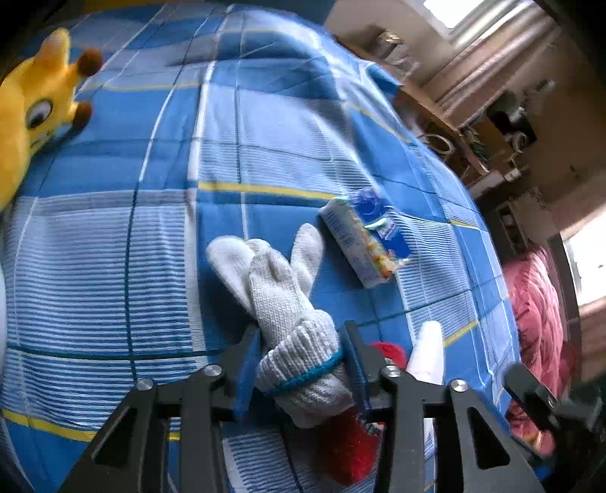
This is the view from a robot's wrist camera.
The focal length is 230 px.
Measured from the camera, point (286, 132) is 206 mm away.
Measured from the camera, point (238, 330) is 128 mm away.
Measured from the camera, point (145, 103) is 147 mm away.
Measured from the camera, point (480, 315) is 266 mm away.
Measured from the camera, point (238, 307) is 132 mm away.
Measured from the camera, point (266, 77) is 221 mm away.
